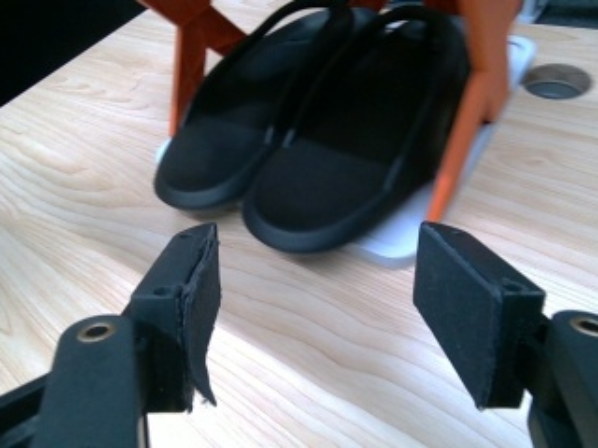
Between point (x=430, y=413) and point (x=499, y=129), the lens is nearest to point (x=430, y=413).
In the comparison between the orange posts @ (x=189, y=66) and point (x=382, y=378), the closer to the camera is point (x=382, y=378).
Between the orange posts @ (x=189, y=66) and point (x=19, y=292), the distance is 22.4 cm.
